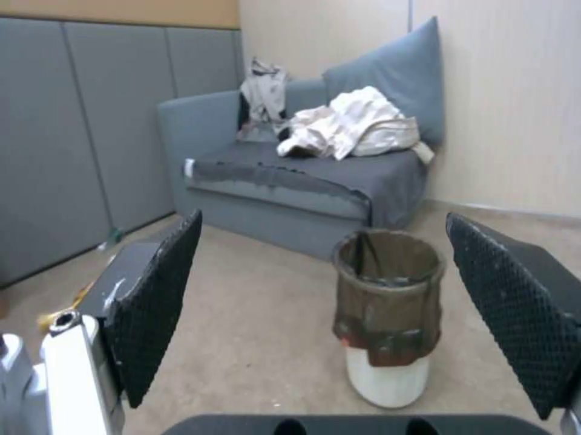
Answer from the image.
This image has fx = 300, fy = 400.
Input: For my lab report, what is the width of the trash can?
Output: 22.1 centimetres.
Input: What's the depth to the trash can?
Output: 58.9 centimetres.
